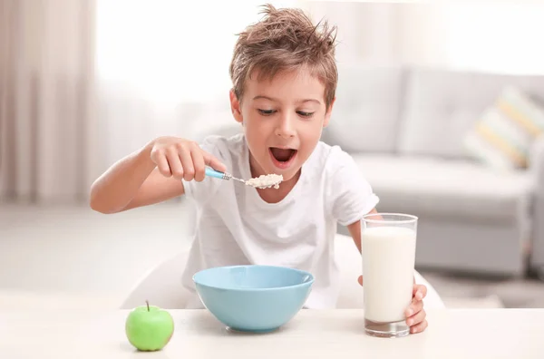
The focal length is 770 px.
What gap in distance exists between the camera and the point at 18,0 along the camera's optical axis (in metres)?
5.62

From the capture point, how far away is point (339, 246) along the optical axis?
1.88 metres

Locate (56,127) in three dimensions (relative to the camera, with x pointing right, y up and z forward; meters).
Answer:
(-1.61, 0.39, 5.74)

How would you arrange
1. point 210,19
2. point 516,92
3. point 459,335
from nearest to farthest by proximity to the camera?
1. point 459,335
2. point 516,92
3. point 210,19

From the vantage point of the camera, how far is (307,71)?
145cm

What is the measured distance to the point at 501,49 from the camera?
5531 mm

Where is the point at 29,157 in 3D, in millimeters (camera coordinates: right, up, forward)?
(-1821, 167, 5746)

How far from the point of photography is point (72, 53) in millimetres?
5645

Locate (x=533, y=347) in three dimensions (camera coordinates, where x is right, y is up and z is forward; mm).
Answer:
(366, -235, 1071)

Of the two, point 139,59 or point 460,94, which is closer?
point 460,94

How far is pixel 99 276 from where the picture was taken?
341cm

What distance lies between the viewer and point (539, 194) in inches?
135

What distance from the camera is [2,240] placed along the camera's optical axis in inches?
167

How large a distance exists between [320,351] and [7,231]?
150 inches

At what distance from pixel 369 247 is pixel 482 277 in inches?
100

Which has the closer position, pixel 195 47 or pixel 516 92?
pixel 516 92

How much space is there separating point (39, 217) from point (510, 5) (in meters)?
3.61

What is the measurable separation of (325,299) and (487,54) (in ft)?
14.2

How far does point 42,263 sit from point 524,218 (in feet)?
7.45

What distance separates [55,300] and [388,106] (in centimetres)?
230

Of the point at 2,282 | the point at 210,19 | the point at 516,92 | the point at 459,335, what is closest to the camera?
the point at 459,335

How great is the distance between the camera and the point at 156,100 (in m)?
5.69

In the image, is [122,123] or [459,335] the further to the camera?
[122,123]
